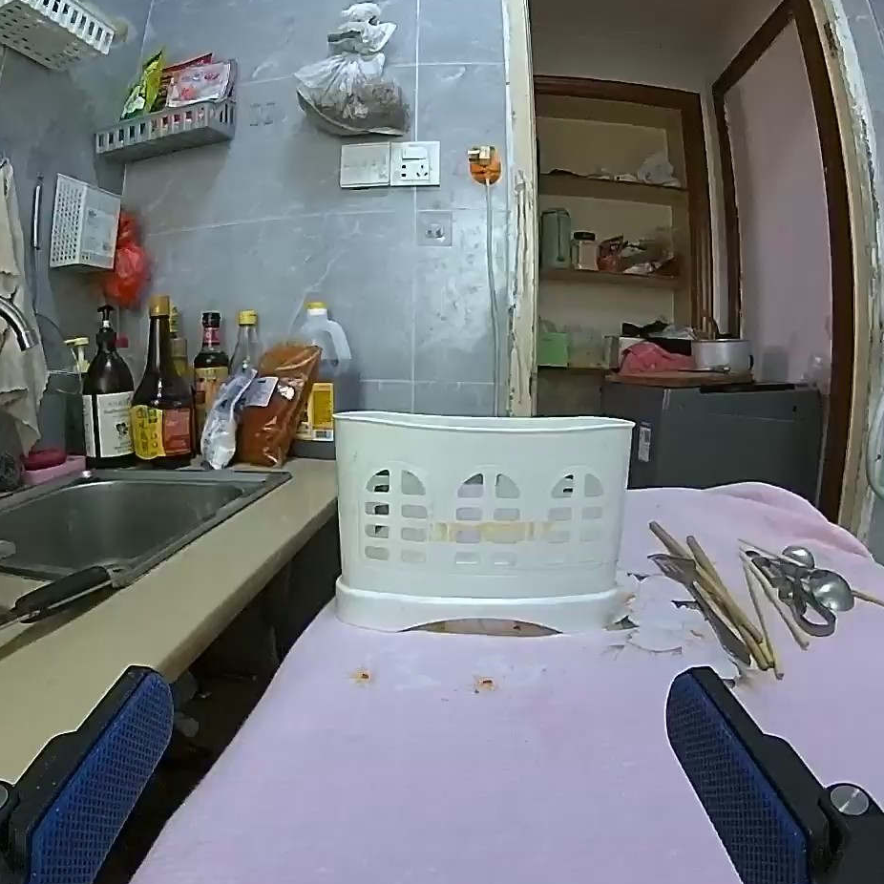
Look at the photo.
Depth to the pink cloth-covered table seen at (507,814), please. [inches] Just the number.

7.8

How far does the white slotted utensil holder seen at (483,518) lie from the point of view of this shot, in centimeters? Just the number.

33.7

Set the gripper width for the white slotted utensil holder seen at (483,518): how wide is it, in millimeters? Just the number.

120

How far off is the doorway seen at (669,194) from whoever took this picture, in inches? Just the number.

77.1

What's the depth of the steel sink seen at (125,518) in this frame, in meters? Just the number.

0.783

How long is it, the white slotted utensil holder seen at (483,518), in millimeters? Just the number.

177

